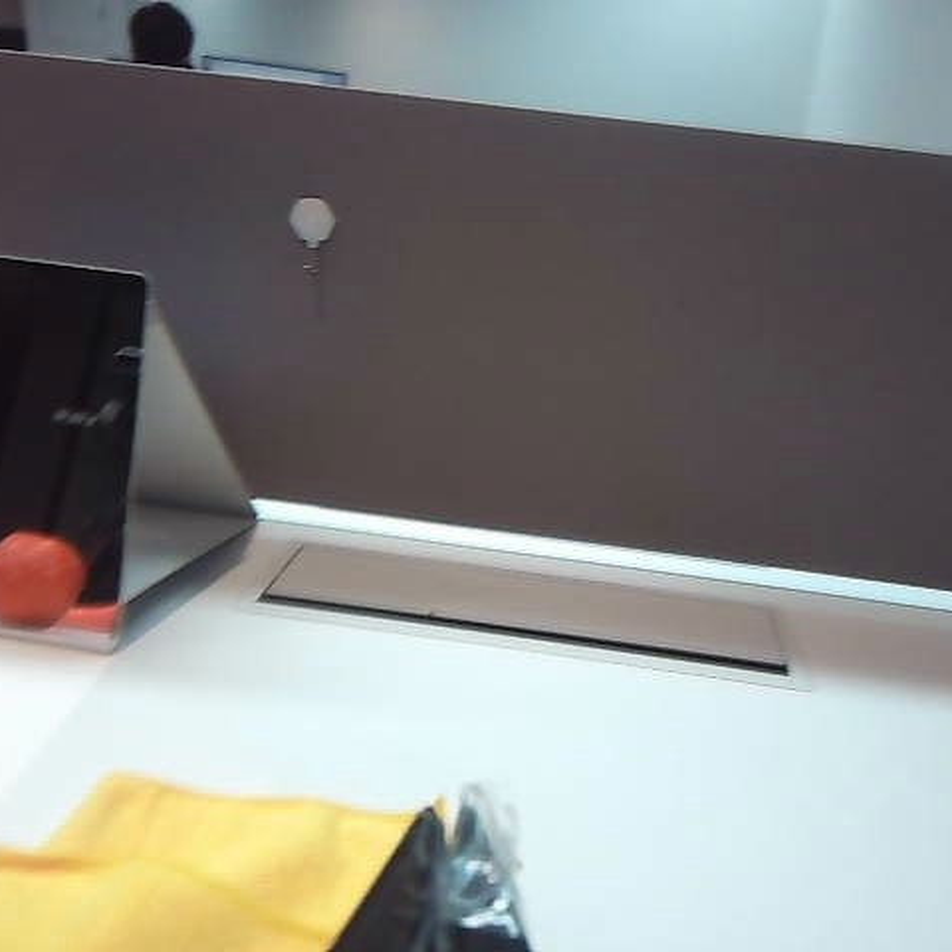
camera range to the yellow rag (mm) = 361
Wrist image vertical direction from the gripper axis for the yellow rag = down
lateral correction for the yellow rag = left
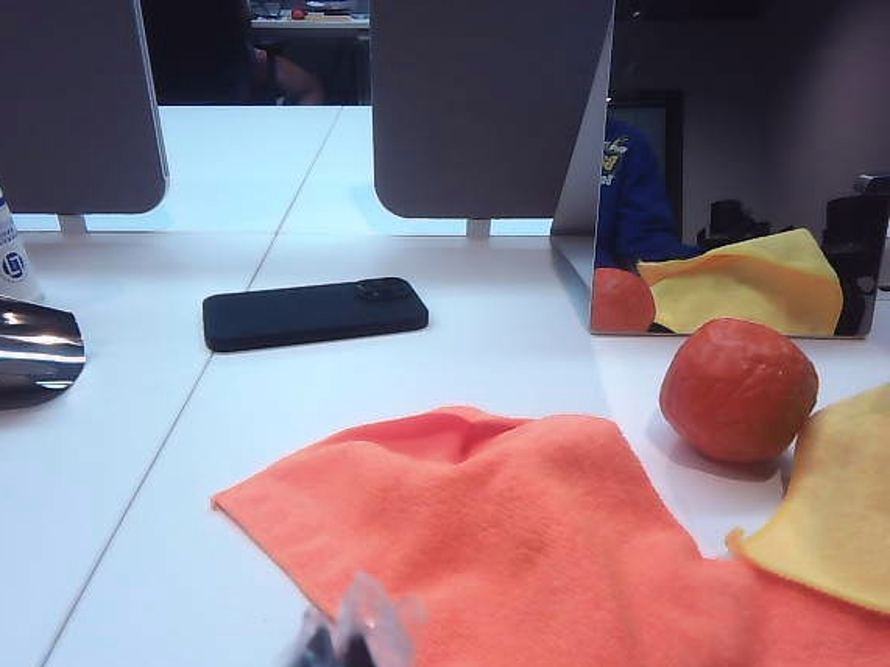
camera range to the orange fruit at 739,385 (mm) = 338
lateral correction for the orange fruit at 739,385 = right
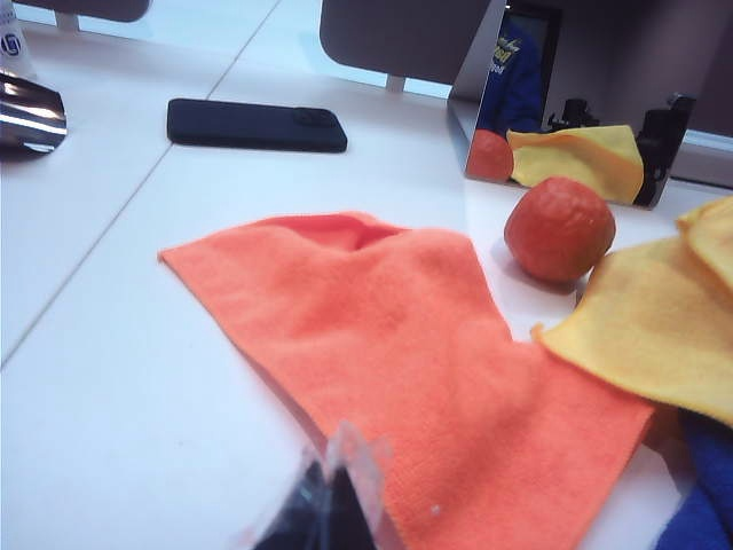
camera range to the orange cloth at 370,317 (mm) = 270
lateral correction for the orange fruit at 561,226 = right
